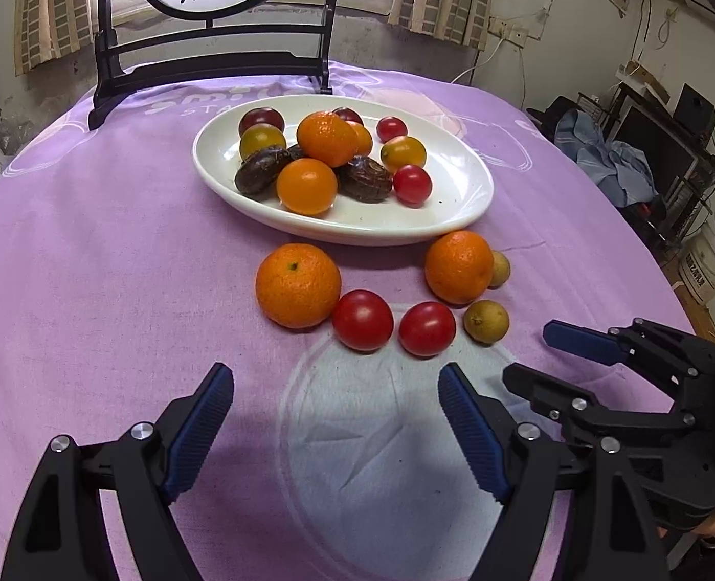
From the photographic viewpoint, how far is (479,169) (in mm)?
259

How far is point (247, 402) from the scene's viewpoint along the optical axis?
13.4cm

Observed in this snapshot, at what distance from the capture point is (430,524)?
0.111 metres

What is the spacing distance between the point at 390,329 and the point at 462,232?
75 mm

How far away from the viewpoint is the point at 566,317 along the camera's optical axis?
0.209 m

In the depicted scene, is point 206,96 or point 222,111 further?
point 206,96

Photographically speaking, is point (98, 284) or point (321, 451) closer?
point (321, 451)

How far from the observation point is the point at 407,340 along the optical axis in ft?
0.518

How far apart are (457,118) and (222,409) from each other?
18.37 inches

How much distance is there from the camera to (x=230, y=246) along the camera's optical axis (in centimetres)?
18.9

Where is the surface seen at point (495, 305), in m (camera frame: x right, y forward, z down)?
(0.080, 0.169, 0.009)

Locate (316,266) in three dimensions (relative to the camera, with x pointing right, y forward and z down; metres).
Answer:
(-0.020, 0.150, -0.012)

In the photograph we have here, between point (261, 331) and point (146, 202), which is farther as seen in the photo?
point (146, 202)

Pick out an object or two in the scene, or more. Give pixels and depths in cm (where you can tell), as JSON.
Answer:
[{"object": "loose tomato", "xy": [363, 319], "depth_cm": 14.9}, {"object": "plate", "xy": [463, 206]}, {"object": "tabletop", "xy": [84, 257], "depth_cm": 15.6}]

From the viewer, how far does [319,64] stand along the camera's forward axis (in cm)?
36.2

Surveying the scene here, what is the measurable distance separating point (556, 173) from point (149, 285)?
498mm

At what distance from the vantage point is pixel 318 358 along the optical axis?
156 millimetres
